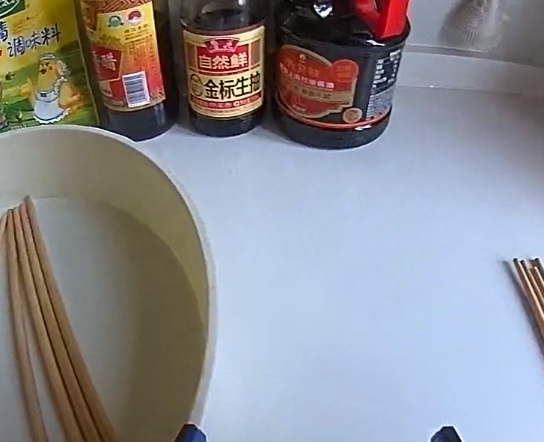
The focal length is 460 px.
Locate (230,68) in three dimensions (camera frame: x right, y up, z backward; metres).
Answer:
(-0.032, 0.114, -0.327)

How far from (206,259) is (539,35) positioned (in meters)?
0.427

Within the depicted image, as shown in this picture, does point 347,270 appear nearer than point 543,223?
Yes

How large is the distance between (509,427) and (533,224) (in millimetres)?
173

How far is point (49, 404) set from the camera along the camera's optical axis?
0.211 m

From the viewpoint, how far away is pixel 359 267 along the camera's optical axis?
0.295 m

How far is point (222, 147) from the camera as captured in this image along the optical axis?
37.3cm

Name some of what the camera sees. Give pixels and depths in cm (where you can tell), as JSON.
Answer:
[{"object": "white round basin", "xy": [200, 266]}, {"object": "yellow seasoning pouch", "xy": [19, 55], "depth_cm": 34.0}]

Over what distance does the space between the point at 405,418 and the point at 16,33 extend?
41.9 centimetres

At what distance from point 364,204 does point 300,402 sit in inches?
6.15

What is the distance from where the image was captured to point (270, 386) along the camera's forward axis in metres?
0.243

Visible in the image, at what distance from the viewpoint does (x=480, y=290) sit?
0.932ft

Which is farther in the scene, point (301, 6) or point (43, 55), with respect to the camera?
point (43, 55)

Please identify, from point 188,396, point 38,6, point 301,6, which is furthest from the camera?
point 38,6

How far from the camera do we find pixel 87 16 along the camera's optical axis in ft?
0.954

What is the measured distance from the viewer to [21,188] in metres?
0.296

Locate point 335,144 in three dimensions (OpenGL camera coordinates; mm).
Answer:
(50, 62, -363)

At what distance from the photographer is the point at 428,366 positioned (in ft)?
0.817
